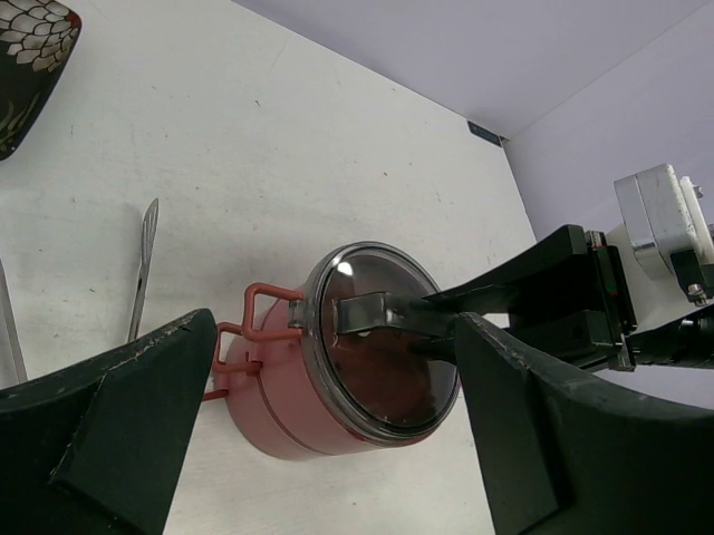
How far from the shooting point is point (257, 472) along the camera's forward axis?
368 mm

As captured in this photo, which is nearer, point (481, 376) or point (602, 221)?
point (481, 376)

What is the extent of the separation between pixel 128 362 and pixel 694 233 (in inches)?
8.48

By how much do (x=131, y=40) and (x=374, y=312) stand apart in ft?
1.365

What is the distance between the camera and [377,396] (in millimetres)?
285

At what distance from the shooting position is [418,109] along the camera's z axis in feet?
2.551

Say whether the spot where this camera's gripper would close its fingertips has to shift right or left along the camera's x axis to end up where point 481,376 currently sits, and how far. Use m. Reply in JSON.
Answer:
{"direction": "right", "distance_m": 0.042}

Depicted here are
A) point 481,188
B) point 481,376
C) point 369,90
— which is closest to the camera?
point 481,376

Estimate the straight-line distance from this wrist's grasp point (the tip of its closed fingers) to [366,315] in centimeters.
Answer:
12.3

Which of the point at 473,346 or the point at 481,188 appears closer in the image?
the point at 473,346

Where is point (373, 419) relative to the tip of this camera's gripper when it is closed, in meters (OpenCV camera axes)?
(0.021, 0.076, 0.126)

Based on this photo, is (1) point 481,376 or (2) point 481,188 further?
(2) point 481,188

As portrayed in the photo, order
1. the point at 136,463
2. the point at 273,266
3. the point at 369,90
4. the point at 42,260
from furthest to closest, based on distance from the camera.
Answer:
the point at 369,90
the point at 273,266
the point at 42,260
the point at 136,463

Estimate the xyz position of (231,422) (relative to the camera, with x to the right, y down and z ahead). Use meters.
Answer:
(-0.099, 0.129, 0.371)

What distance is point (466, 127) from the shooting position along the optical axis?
86.7cm

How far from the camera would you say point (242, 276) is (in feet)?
1.421

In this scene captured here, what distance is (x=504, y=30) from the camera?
0.712 metres

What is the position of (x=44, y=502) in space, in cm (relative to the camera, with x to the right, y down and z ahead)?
(-5.0, 3.8, 7.0)

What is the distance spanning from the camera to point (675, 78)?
0.744 m

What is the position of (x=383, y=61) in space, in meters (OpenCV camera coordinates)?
(0.058, -0.353, 0.733)

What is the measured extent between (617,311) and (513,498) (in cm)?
17.1

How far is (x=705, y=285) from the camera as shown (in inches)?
7.14

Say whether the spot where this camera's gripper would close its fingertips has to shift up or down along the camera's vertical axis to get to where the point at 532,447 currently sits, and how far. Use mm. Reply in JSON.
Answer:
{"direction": "down", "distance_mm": 18}

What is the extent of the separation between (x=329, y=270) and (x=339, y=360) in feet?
0.202

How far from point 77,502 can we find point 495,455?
0.298 feet

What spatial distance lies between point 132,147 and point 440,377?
1.148 ft

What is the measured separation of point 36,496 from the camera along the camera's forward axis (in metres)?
0.068
